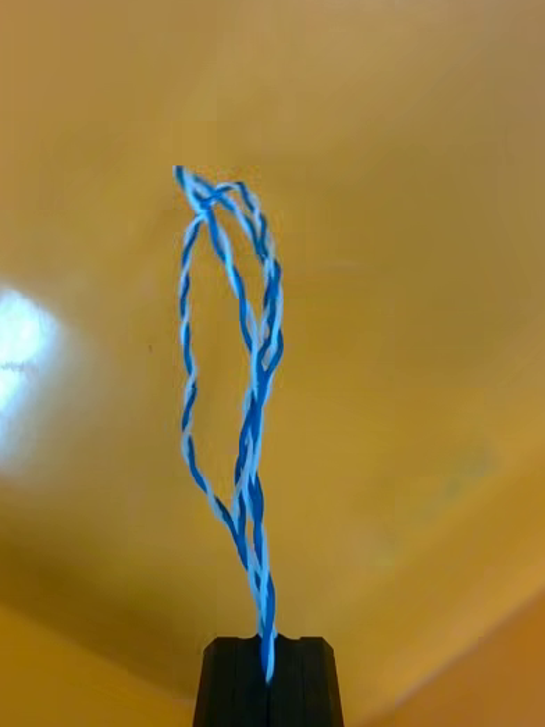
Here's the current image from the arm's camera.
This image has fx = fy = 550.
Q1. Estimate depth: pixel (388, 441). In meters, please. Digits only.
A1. 0.17

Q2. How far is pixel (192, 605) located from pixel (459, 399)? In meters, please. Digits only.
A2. 0.12

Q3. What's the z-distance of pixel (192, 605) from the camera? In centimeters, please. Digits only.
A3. 19

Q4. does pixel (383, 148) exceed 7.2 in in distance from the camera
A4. Nope

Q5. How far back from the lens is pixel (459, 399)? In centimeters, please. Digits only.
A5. 16

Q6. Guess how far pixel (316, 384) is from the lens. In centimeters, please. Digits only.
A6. 16

